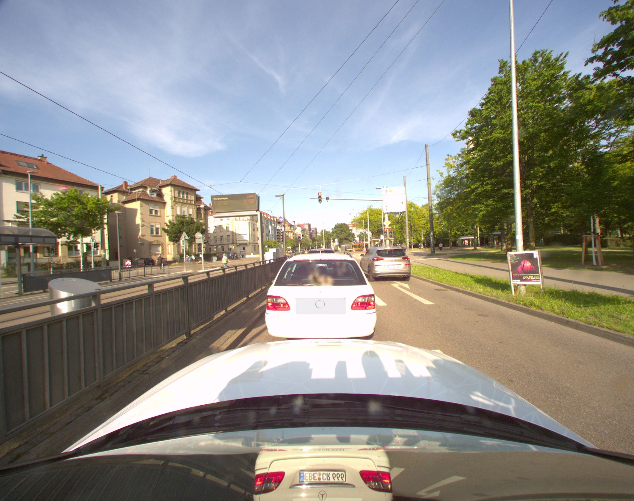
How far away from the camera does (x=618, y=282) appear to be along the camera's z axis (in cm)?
690

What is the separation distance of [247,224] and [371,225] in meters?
39.0

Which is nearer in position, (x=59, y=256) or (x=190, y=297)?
(x=190, y=297)

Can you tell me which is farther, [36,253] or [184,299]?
[36,253]

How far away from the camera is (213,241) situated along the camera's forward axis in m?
78.9

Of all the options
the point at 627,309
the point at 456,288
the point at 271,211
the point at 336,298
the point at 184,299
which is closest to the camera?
the point at 336,298

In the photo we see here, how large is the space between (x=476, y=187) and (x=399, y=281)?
9.33 meters

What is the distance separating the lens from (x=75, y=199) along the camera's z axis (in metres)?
27.5

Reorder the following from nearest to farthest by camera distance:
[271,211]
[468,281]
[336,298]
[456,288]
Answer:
[336,298] < [456,288] < [468,281] < [271,211]

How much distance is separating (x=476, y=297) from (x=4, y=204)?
50609 millimetres

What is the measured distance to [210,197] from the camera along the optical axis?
851 centimetres

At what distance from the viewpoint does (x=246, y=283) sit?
6.50 metres

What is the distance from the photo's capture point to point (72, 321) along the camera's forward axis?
6125 mm

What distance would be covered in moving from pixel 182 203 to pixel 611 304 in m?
57.5

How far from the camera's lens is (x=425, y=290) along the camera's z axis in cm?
859

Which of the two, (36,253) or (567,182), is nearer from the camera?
(567,182)

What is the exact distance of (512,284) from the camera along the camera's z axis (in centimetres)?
664

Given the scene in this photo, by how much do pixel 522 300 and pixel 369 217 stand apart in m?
63.3

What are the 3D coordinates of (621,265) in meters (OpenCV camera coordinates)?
(13.48, 0.72, 10.64)

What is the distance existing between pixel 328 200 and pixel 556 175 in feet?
45.5

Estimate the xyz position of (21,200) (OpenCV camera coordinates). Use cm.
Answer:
(-3942, -634, 3118)

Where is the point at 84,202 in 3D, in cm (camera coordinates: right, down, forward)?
(-2751, -530, 2752)

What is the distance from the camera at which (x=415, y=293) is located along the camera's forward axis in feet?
26.4
